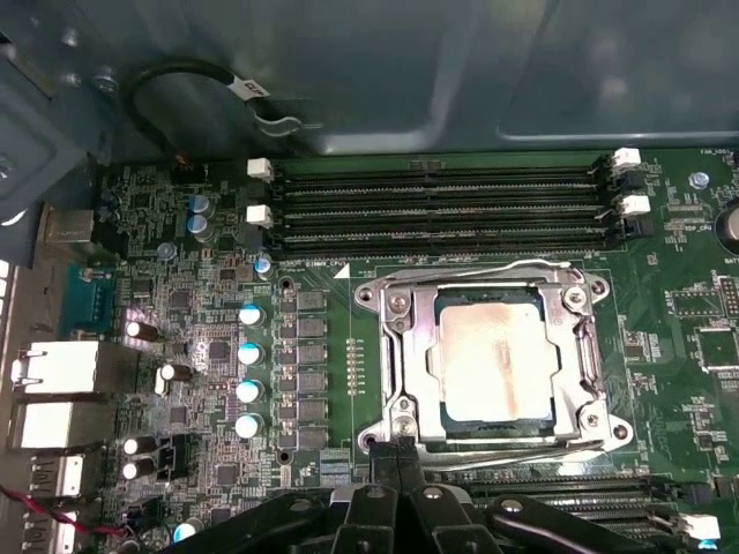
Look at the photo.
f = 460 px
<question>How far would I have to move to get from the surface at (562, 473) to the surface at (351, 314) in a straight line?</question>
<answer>about 9.8 centimetres</answer>
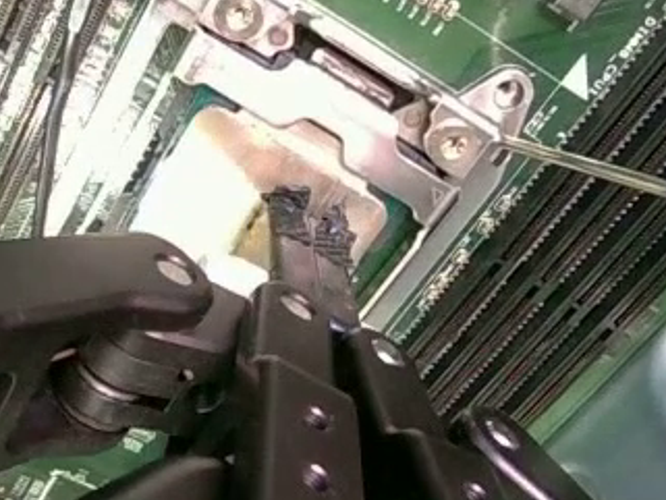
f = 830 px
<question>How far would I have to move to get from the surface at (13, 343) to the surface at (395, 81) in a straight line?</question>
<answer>about 9.1 centimetres</answer>
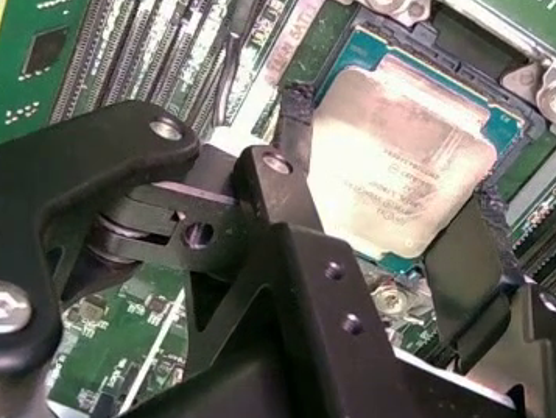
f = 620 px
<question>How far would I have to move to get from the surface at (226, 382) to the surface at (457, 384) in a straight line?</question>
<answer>about 3.5 centimetres</answer>
